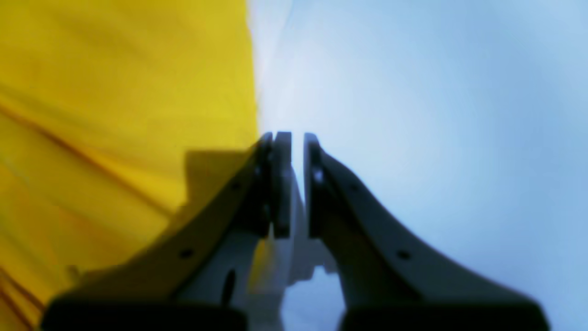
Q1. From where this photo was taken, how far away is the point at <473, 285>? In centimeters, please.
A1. 4.9

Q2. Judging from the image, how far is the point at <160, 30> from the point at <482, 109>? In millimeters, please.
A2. 202

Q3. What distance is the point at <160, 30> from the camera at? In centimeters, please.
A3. 13.1

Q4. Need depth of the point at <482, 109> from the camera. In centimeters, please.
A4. 16.7

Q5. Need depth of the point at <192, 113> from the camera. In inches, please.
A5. 5.4

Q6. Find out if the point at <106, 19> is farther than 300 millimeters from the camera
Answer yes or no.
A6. no

